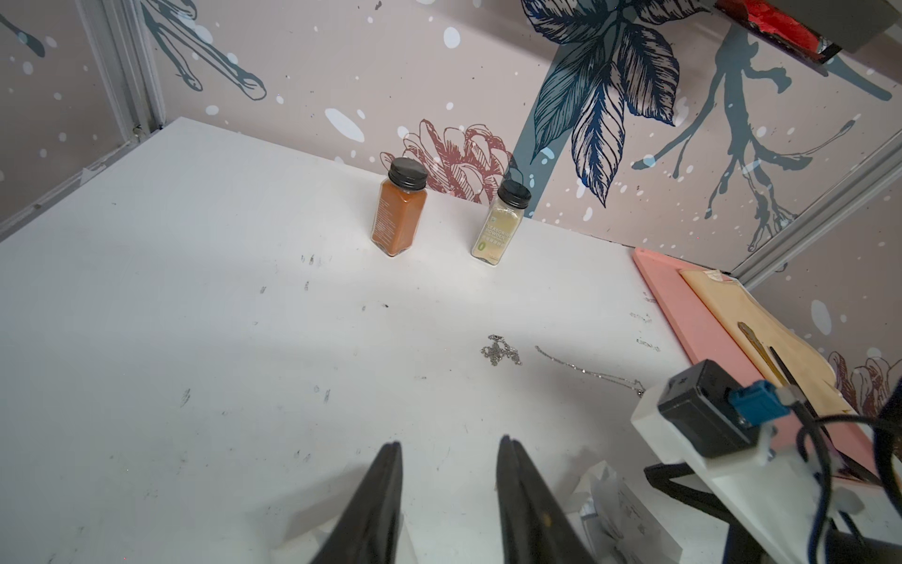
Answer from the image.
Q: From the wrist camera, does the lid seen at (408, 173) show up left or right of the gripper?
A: Left
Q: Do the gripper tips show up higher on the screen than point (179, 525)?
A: Yes
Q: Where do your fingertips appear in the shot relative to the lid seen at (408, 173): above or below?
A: Below
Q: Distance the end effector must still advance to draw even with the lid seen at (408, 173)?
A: 29.4 centimetres
